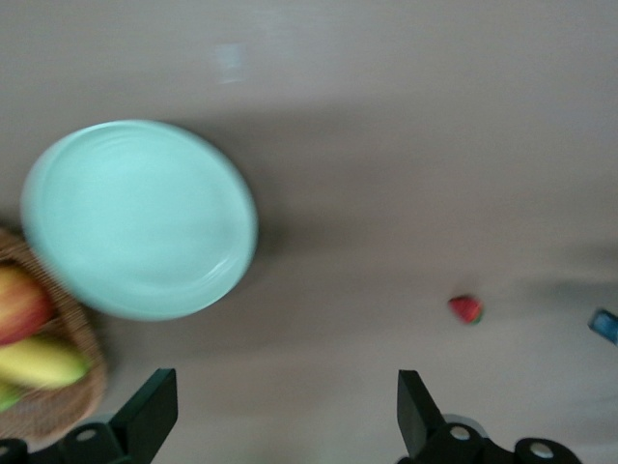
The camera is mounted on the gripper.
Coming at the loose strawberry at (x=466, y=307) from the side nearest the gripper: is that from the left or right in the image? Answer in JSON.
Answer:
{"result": "left"}
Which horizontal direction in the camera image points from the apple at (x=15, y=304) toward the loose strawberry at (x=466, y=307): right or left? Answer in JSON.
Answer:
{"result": "right"}
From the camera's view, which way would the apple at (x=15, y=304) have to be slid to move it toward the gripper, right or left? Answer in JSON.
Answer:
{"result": "right"}
